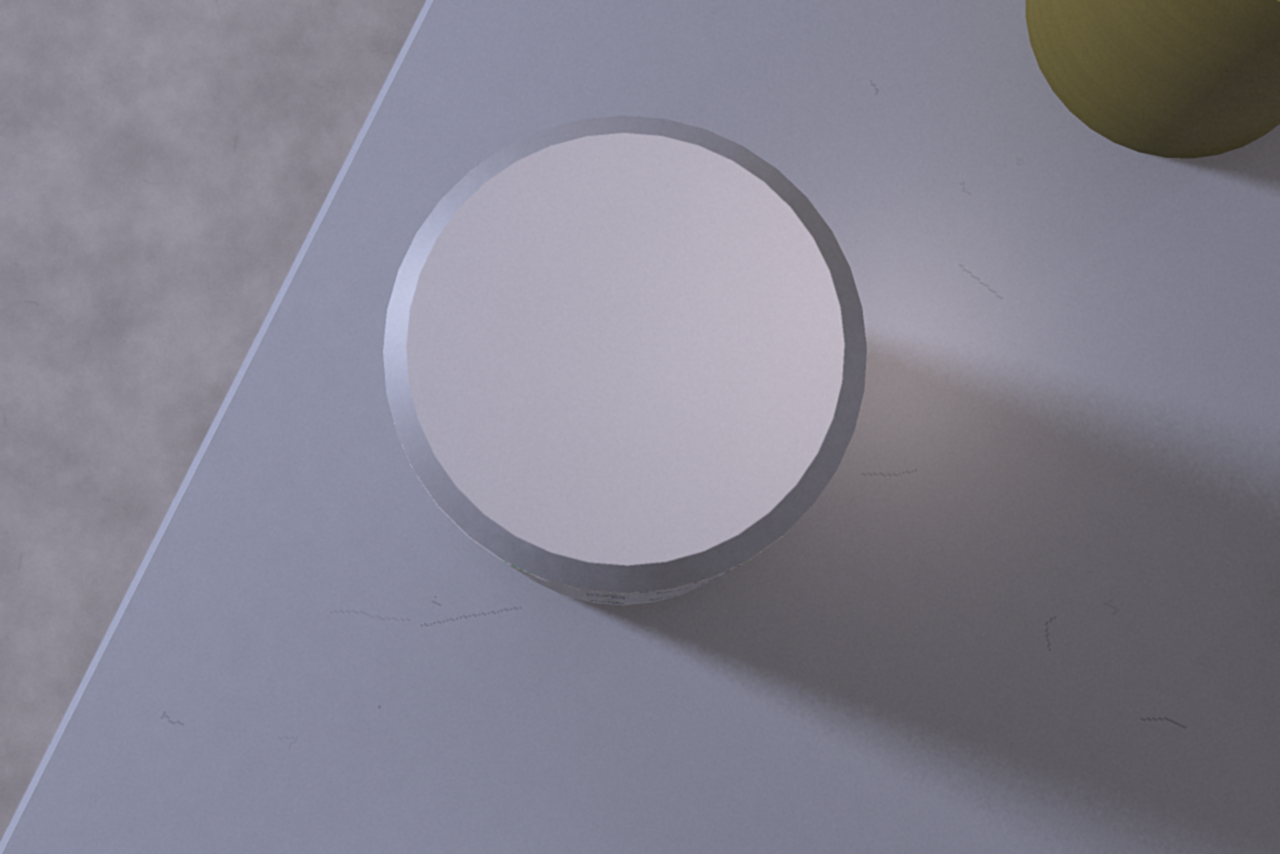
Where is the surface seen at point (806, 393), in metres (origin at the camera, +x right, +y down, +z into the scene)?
(0.025, -0.005, 0.250)

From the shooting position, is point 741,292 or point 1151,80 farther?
point 1151,80

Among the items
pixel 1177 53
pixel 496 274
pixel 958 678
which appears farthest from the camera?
pixel 958 678

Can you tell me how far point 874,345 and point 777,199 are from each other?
11.5 centimetres

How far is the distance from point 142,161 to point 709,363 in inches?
43.41

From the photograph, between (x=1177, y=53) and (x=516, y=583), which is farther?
(x=516, y=583)

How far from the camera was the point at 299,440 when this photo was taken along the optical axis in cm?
35.8

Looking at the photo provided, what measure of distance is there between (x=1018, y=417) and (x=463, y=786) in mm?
143

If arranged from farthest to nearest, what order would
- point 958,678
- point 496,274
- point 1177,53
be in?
1. point 958,678
2. point 1177,53
3. point 496,274

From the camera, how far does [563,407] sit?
24.9 centimetres

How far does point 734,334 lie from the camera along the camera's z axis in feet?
0.823

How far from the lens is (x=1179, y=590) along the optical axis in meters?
0.357

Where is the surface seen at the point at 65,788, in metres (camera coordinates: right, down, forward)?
(-0.120, 0.076, 0.349)

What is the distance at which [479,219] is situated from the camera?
25.3 centimetres

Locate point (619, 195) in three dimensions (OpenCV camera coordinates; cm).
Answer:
(-0.3, -3.5, 25.3)

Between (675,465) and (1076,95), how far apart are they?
16.4 centimetres

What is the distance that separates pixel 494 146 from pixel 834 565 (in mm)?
118

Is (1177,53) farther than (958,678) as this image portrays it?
No

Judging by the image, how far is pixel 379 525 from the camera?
356 millimetres

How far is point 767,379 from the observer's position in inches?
9.85

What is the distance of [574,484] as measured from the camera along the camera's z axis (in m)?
0.248

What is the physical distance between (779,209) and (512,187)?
0.134ft

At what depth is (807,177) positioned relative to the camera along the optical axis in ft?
1.205
